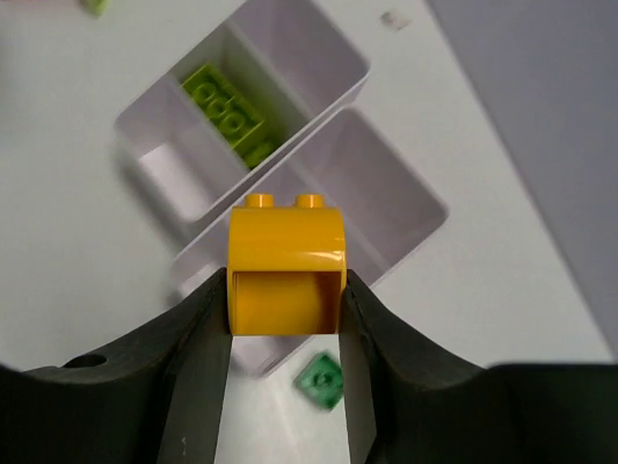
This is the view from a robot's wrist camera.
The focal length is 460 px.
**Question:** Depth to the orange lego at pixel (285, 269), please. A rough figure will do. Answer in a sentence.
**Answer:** The range from the camera to the orange lego at pixel (285, 269) is 12 cm.

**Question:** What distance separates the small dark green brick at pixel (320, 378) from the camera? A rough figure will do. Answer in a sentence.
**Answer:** Looking through the camera, the small dark green brick at pixel (320, 378) is about 35 cm away.

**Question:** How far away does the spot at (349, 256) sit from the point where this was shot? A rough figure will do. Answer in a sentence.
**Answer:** The spot at (349, 256) appears at a camera distance of 29 cm.

